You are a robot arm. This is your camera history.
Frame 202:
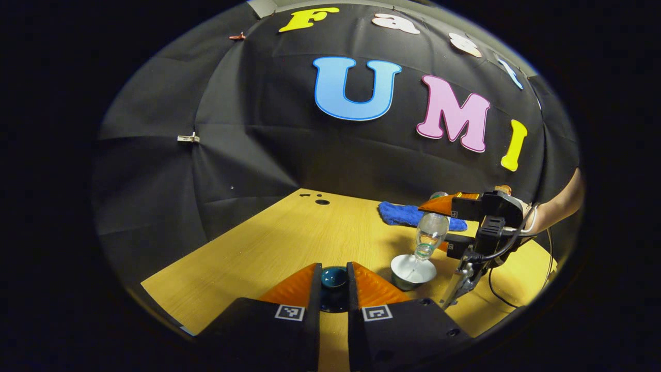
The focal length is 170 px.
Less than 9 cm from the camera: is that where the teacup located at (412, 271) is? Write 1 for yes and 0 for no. 0
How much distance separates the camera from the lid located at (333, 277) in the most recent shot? roughly 11.9 cm
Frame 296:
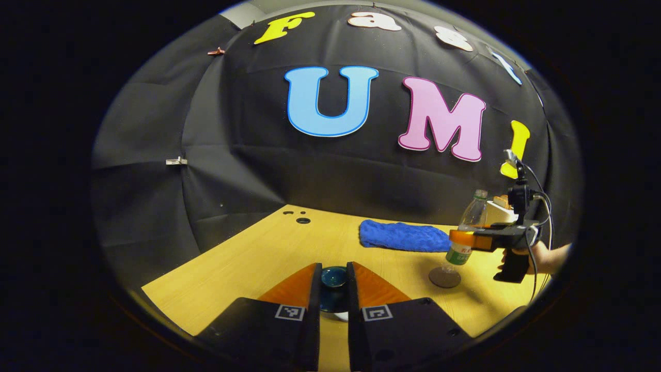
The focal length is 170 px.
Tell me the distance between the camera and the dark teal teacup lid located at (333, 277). roughly 12.0 cm
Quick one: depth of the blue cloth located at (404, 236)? roughly 47.2 cm
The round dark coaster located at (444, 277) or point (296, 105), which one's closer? the round dark coaster located at (444, 277)
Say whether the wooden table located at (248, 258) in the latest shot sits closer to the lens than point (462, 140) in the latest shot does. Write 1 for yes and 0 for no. 1
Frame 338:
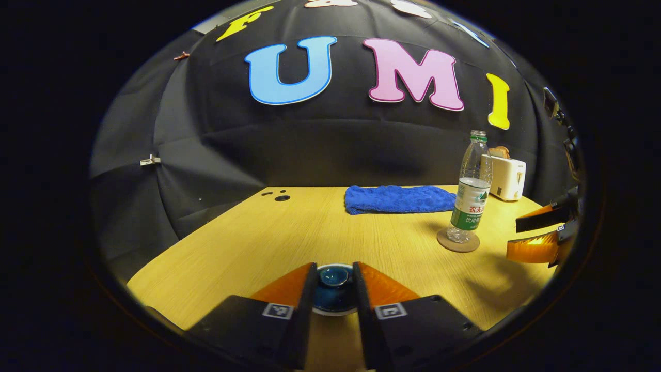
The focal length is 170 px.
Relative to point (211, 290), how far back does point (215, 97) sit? roughly 28.7 cm
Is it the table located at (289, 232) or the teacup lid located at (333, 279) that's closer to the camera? the teacup lid
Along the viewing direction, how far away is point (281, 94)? roughly 42.7 cm
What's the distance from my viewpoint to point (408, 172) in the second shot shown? roughly 53.0 cm
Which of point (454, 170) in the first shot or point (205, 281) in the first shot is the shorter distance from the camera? point (205, 281) in the first shot
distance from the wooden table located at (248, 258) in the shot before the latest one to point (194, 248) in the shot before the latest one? roughly 46.4 cm
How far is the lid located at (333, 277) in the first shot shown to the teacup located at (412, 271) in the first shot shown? roughly 16.8 cm
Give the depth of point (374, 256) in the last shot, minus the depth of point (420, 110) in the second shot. -18.3 cm
